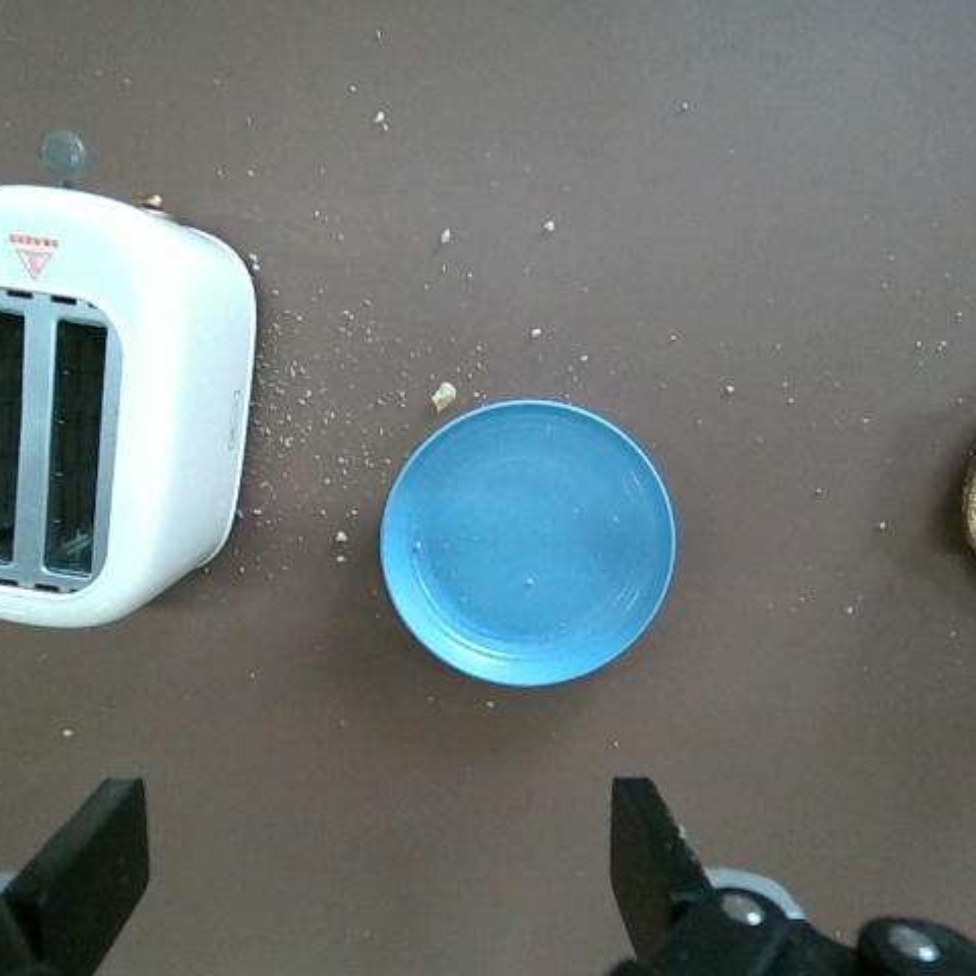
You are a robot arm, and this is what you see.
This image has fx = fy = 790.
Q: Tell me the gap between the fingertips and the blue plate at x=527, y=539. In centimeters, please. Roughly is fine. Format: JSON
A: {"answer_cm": 39}
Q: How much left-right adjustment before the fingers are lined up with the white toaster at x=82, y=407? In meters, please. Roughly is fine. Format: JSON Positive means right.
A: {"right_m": -0.17}
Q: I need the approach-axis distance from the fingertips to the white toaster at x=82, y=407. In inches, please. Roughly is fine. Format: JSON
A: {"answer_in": 10}
